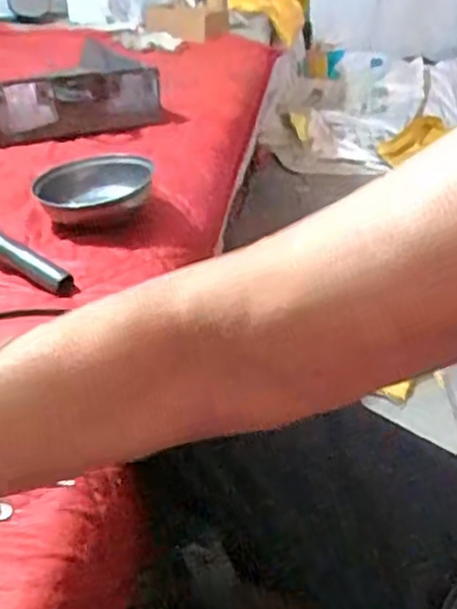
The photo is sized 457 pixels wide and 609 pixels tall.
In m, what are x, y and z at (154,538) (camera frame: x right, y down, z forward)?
(-0.079, 0.248, 0.701)

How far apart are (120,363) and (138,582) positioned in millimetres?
499

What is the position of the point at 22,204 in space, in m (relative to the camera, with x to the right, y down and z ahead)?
(-0.262, -0.127, 0.864)

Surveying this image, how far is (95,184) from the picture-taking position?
828 millimetres

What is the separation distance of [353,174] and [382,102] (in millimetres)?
664

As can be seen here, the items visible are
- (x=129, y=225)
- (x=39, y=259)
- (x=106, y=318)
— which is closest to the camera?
(x=106, y=318)

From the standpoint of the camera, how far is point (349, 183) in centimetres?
219.8

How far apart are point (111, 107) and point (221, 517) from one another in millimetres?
644

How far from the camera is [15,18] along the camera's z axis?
1.907 meters

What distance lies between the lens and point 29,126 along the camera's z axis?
99.0 cm

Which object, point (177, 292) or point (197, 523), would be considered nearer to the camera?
point (177, 292)

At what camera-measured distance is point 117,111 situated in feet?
3.438

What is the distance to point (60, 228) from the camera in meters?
0.759

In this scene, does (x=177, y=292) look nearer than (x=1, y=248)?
Yes

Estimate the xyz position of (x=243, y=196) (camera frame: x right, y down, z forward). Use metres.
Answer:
(0.045, -0.323, 1.998)

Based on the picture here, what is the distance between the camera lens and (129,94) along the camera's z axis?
1.081 meters

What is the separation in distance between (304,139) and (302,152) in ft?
0.366

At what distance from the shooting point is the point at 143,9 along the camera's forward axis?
2068 millimetres

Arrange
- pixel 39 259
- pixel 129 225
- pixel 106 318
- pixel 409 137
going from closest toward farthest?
1. pixel 106 318
2. pixel 39 259
3. pixel 129 225
4. pixel 409 137

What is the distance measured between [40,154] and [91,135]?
0.082 m

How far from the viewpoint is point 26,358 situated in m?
0.277

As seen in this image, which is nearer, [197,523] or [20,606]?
[20,606]
